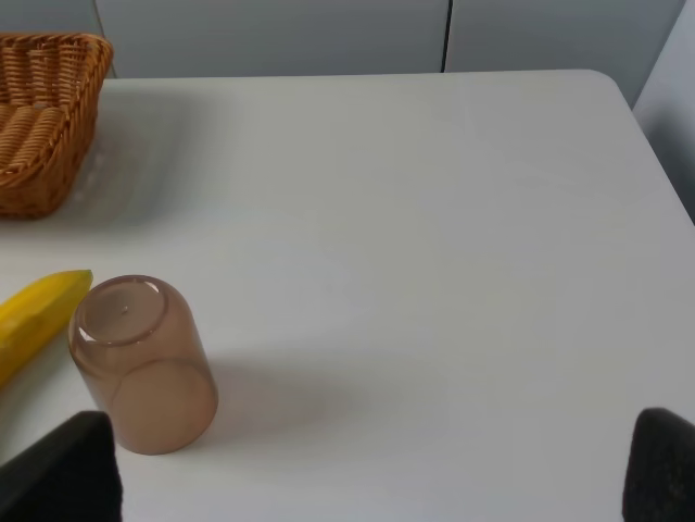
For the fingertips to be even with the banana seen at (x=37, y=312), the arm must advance 0.283 m.
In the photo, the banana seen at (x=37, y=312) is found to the left of the gripper.
